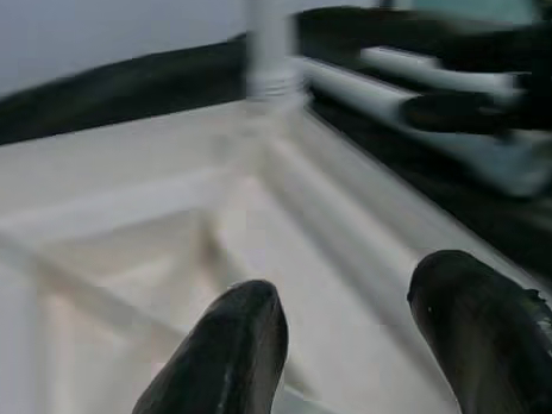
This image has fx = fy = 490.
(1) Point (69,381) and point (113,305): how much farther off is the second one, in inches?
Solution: 1.7 inches
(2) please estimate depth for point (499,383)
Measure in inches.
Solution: 2.6 inches
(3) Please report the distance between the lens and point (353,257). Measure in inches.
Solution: 10.5 inches
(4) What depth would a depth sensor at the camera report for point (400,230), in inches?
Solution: 10.8 inches
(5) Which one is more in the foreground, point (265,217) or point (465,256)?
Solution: point (465,256)
